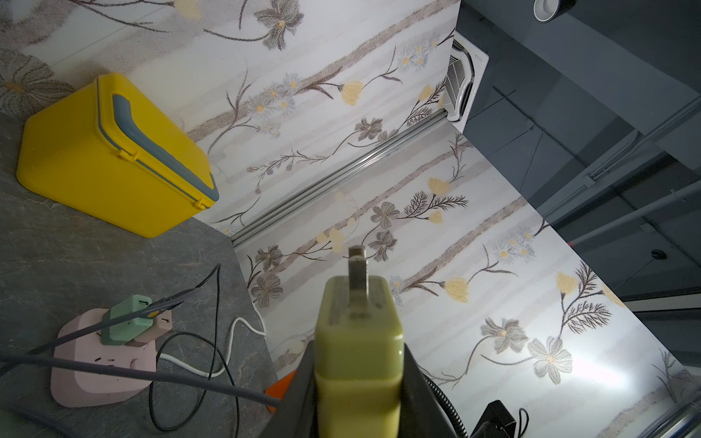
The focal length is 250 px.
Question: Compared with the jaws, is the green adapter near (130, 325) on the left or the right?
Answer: Left

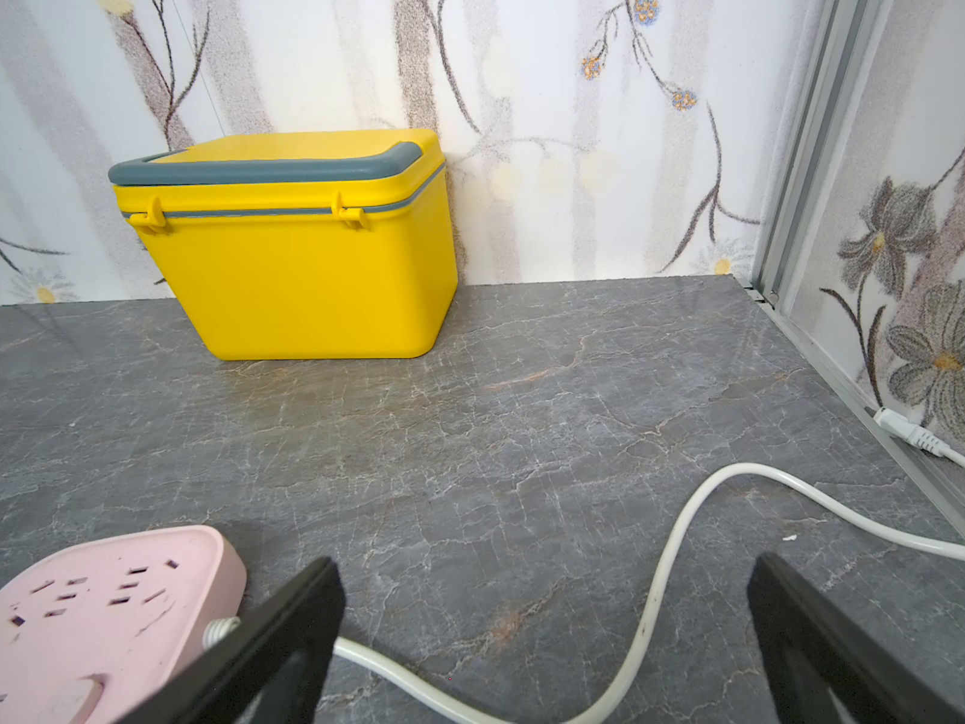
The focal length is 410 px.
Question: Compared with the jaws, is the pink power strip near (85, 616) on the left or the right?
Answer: Left

